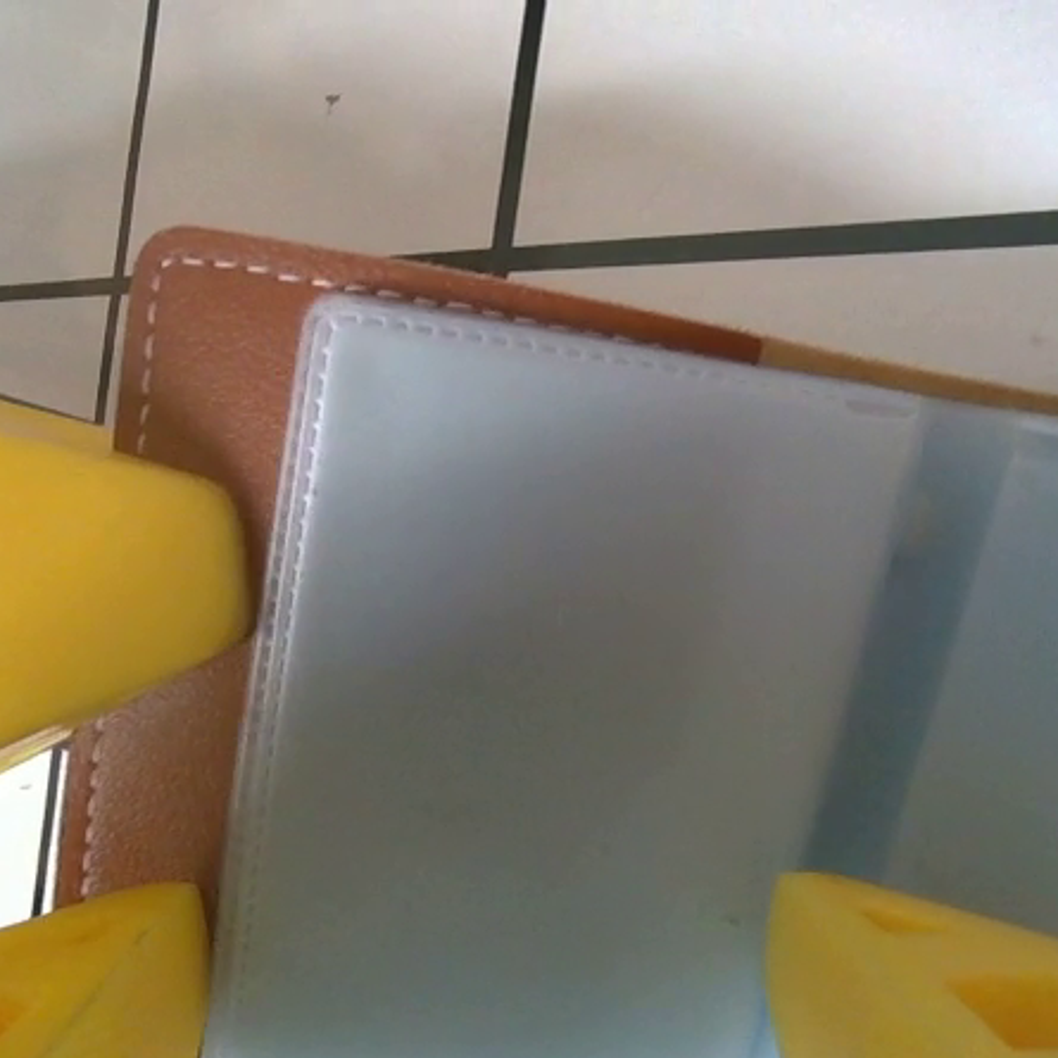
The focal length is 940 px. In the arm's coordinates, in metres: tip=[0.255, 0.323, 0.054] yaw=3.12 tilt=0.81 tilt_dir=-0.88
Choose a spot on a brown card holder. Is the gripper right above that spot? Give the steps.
Brown card holder: at (219, 303)
Where the gripper would land: (486, 927)
Offset right in the picture: about -0.009 m
Offset up in the picture: about 0.058 m
Picture right, in the arm's axes = (cos(yaw), sin(yaw)) = (cos(3.12), sin(3.12)) = (-1.000, 0.022)
Picture up, in the arm's axes = (-sin(yaw), cos(yaw)) = (-0.022, -1.000)
Move = offset right * picture right + offset up * picture up = -0.009 * (-1.000, 0.022) + 0.058 * (-0.022, -1.000) = (0.008, -0.058) m
New position = tip + move = (0.255, 0.323) + (0.008, -0.058) = (0.263, 0.265) m
Length of the move = sqrt(0.008^2 + (-0.058)^2) = 0.059 m
Lined up (within 0.02 m)? 0.059 >= 0.02, so no
